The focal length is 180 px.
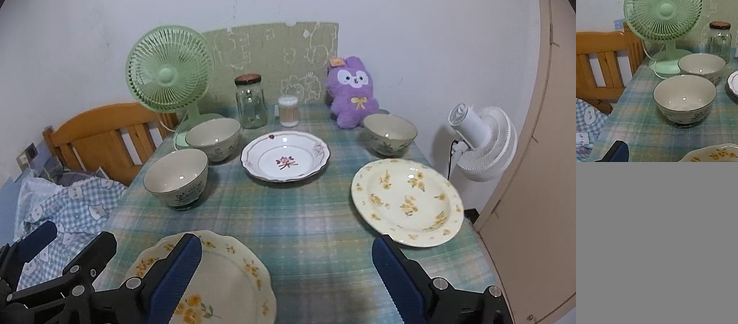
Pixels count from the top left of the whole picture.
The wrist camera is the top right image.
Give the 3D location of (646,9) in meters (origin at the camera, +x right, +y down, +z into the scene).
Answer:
(-0.033, -0.184, 0.427)

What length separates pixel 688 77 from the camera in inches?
15.38

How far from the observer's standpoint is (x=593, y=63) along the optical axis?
83.9cm

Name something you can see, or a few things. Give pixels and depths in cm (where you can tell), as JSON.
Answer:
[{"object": "wooden headboard", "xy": [578, 63], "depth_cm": 84.0}, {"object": "green fan", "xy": [663, 9], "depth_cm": 41.4}, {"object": "glass jar", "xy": [720, 40]}]

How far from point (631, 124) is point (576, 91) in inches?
27.50

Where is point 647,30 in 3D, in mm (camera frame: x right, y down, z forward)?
(-27, -135, 457)

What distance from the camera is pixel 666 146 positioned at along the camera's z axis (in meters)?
0.318

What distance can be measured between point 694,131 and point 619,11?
1.907ft

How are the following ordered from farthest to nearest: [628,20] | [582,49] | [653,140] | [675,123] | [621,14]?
1. [582,49]
2. [621,14]
3. [628,20]
4. [675,123]
5. [653,140]

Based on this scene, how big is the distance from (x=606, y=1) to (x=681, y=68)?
0.487 metres

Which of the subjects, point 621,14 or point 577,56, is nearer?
point 621,14

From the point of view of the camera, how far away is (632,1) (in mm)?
420

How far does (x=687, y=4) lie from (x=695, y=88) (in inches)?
8.64

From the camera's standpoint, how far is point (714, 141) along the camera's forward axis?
0.308 meters

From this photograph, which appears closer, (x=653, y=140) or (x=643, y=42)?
(x=653, y=140)

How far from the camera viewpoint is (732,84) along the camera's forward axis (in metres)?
0.421

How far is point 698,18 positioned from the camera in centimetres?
46.2

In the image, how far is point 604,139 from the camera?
35.3 centimetres
